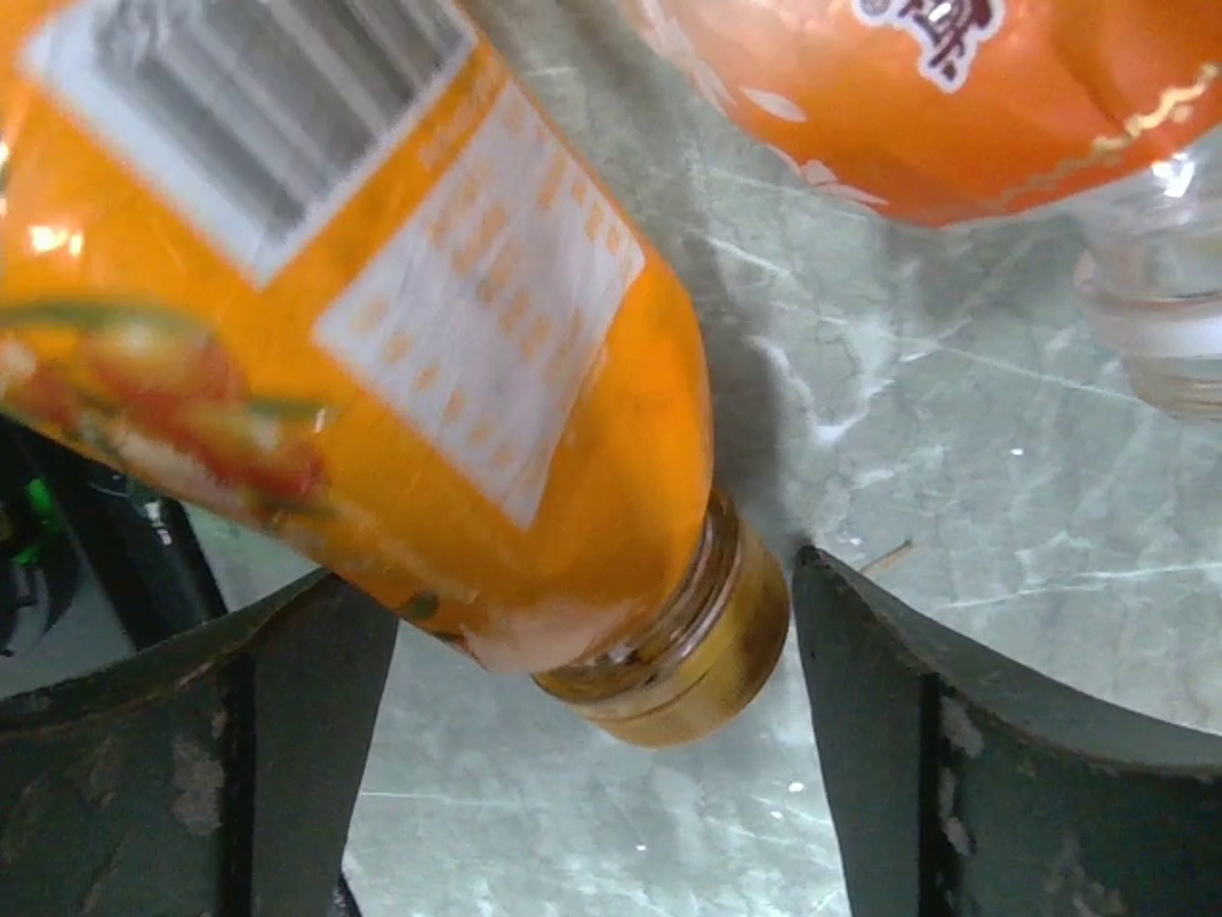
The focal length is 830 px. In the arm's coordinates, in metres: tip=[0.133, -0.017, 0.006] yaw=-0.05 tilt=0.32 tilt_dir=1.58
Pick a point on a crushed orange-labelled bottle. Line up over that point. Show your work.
Crushed orange-labelled bottle: at (228, 228)
Where the gripper would land: (594, 560)
Offset right in the image: about -0.021 m
Offset up in the image: about 0.078 m
Image right, in the arm's axes = (cos(yaw), sin(yaw)) = (cos(-0.05), sin(-0.05)) = (0.999, -0.050)
Image up, in the arm's axes = (-sin(yaw), cos(yaw)) = (0.050, 0.999)
Move = offset right * image right + offset up * image up = -0.021 * (0.999, -0.050) + 0.078 * (0.050, 0.999) = (-0.017, 0.079) m
Goal = tip + move = (0.133, -0.017) + (-0.017, 0.079) = (0.116, 0.062) m
Distance to move = sqrt((-0.017)^2 + 0.079^2) = 0.081 m
Already lined up (within 0.02 m)? 0.081 >= 0.02, so no
